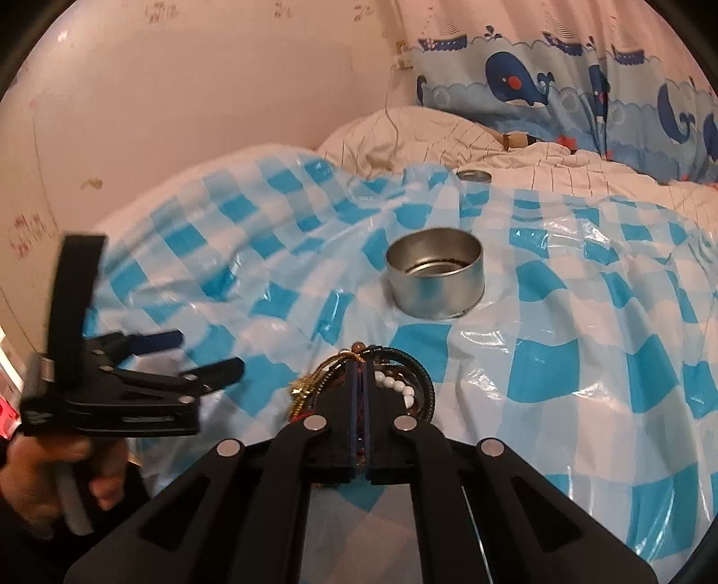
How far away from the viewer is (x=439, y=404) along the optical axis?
0.17m

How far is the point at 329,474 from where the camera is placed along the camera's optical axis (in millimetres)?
68

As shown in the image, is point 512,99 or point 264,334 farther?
point 512,99

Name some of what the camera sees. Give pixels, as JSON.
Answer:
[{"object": "pink wall", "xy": [180, 90]}, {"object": "tin lid", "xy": [474, 176]}]

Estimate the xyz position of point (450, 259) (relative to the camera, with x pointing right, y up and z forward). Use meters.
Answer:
(0.100, 0.047, 0.296)

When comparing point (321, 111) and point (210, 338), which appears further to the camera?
point (321, 111)

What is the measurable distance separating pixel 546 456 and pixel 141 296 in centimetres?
44.8

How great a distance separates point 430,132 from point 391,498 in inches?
41.50

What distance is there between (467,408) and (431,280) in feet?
0.36

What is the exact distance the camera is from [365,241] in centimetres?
33.5

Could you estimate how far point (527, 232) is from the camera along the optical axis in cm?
31.8

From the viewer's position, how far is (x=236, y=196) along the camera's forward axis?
0.42 m

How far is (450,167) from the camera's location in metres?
0.74

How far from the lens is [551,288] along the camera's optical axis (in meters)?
0.21

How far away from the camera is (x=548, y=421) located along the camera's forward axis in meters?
0.13

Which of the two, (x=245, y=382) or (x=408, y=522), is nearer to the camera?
(x=408, y=522)

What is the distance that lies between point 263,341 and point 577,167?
0.94m

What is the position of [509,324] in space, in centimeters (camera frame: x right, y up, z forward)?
(12.4, -1.9, 20.7)
